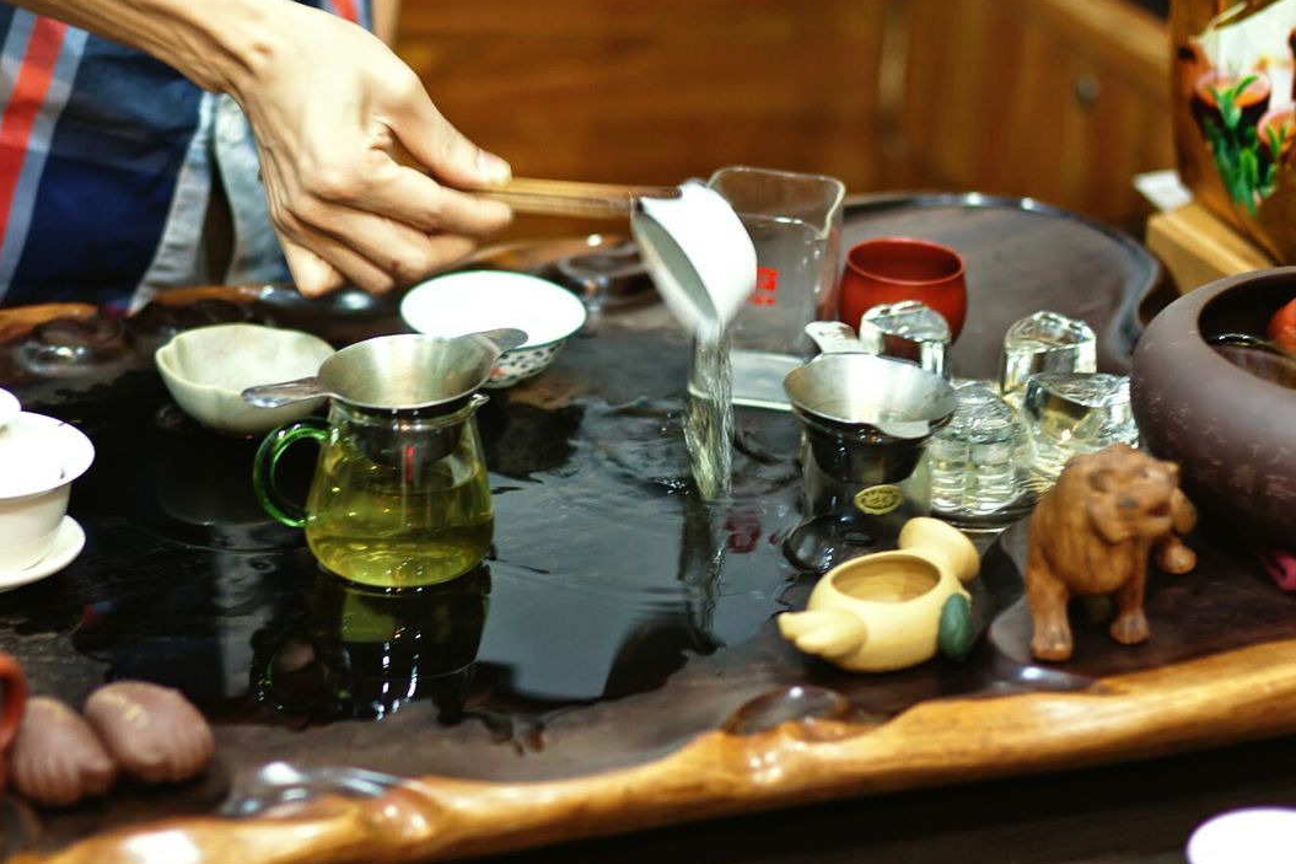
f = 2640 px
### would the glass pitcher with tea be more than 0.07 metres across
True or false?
true

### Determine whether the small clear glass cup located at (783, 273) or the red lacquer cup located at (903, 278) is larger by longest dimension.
the small clear glass cup

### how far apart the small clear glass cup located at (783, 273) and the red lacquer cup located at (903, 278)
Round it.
approx. 0.1 metres

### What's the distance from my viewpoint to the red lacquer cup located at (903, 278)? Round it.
approx. 1.5 metres

